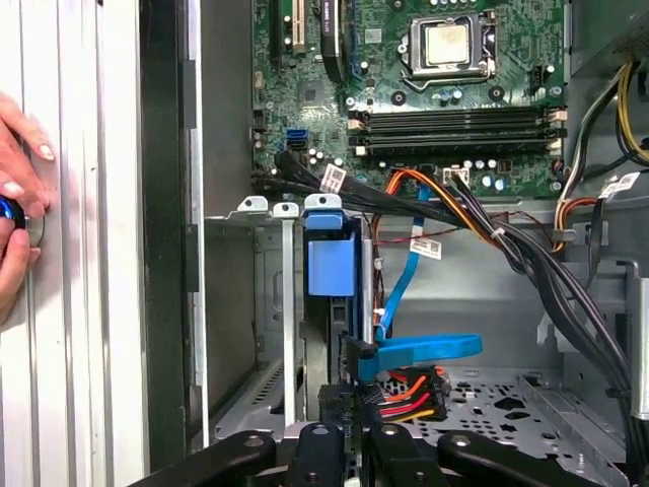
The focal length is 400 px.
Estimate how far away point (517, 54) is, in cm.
30.9
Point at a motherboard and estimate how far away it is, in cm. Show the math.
Location: (442, 88)
Edge pixels: (254, 98), (564, 98)
Span in pixels = 564 − 254 = 310 px
Real span ≈ 24.5 cm
Depth = focal length × real span / span in pixels = 400 × 24.5 / 310 = 31.6 cm
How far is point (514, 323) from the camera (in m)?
0.333
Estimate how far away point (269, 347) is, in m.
0.353
